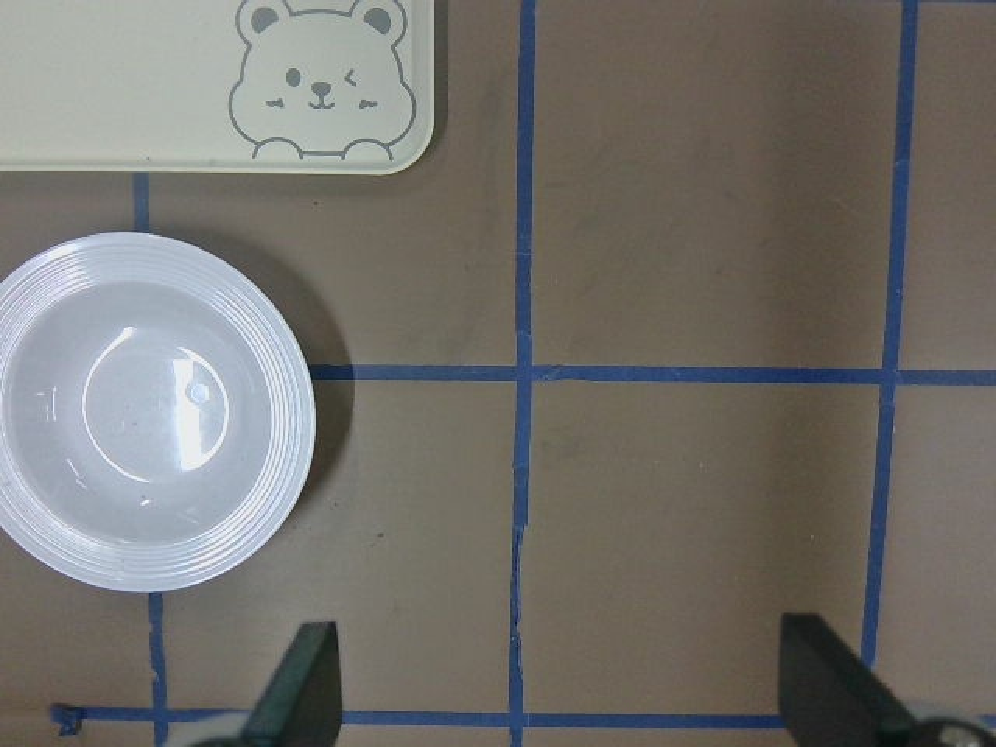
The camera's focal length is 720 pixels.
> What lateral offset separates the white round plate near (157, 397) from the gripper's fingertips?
Left by 23.5 cm.
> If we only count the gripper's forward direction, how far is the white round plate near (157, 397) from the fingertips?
30.7 cm.
